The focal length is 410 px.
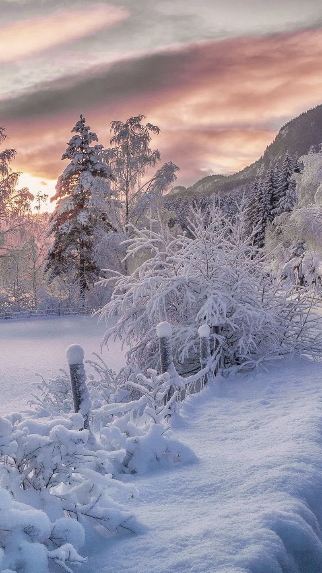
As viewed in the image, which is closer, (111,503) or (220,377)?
(111,503)

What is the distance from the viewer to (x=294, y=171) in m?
37.8

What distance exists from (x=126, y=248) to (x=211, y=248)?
12.8 m

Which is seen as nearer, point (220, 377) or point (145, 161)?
point (220, 377)

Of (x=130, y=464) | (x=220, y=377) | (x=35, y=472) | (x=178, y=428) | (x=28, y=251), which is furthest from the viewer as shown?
(x=28, y=251)

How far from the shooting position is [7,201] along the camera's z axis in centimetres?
2186

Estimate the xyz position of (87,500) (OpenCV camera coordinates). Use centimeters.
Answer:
(-40, 116, 220)

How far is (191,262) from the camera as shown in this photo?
271 inches

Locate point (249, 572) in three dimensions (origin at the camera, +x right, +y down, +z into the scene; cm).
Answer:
(42, 135, 192)

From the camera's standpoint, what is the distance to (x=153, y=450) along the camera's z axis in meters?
3.15

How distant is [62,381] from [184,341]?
2049mm

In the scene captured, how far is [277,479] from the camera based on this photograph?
2740mm

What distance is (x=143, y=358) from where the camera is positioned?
7.06 meters

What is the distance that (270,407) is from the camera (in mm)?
4664

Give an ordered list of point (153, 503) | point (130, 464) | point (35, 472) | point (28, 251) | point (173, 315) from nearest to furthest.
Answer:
point (35, 472) < point (153, 503) < point (130, 464) < point (173, 315) < point (28, 251)

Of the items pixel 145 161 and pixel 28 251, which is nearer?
pixel 145 161

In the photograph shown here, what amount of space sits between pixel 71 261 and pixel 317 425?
18.8m

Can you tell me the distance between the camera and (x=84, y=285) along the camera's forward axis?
21.7m

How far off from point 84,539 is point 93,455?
17.7 inches

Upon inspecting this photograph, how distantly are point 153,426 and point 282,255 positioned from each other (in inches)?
689

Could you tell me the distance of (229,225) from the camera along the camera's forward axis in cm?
750

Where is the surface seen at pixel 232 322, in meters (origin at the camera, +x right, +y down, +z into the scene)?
(1.17, 0.58, 6.59)

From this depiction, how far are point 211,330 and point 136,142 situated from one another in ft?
50.2
